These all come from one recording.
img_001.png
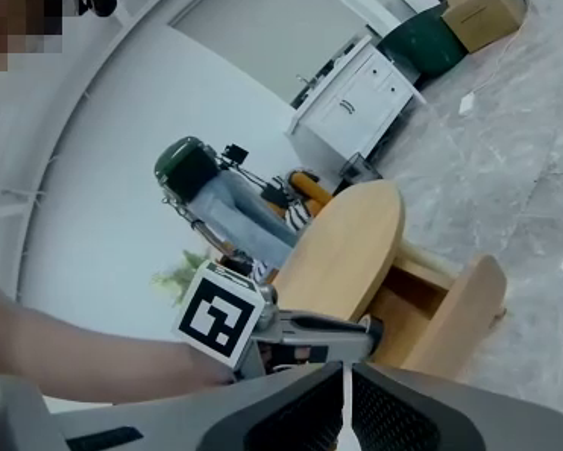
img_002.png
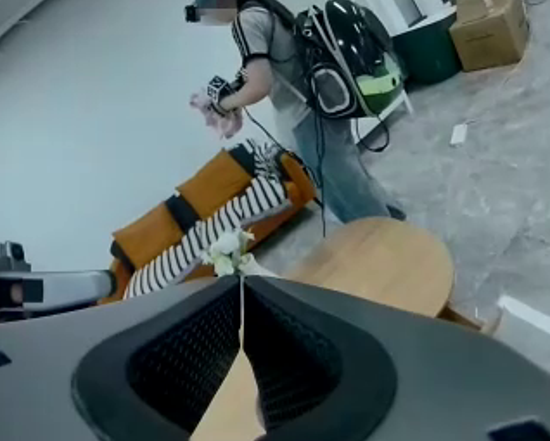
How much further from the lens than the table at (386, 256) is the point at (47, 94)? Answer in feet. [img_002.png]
The gap is 2.1 feet.
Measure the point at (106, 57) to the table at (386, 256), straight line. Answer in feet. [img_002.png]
About 7.3 feet apart.
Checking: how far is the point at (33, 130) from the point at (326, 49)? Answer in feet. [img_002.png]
About 7.2 feet, straight-line.
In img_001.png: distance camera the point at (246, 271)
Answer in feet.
The point at (246, 271) sits about 6.5 feet away.
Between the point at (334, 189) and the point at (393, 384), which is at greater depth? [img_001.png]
The point at (334, 189), it's more distant.
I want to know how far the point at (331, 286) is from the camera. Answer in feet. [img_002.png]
It's roughly 2.7 feet from the lens.
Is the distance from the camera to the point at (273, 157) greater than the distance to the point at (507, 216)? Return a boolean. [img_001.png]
true
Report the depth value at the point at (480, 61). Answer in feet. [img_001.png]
It's 4.0 feet away.
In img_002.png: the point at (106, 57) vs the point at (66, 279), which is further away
It's the point at (106, 57).
